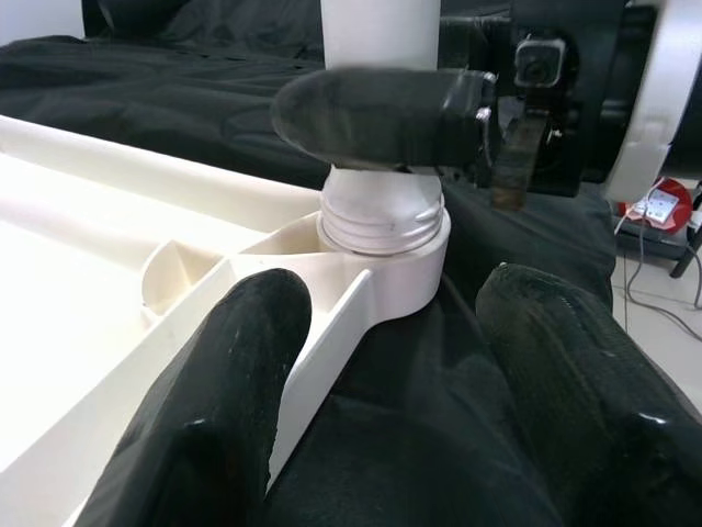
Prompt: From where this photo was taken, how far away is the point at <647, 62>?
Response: 10.3 centimeters

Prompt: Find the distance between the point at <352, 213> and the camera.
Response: 18.1 centimeters

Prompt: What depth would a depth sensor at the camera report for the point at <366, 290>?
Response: 18.6 centimeters

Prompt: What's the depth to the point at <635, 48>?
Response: 10.4 centimeters

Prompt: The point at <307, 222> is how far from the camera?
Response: 21.1 centimeters

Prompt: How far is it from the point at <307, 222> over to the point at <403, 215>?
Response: 5.2 centimeters

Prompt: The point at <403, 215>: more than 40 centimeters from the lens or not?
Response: no

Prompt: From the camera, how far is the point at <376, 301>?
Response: 19.7 centimeters

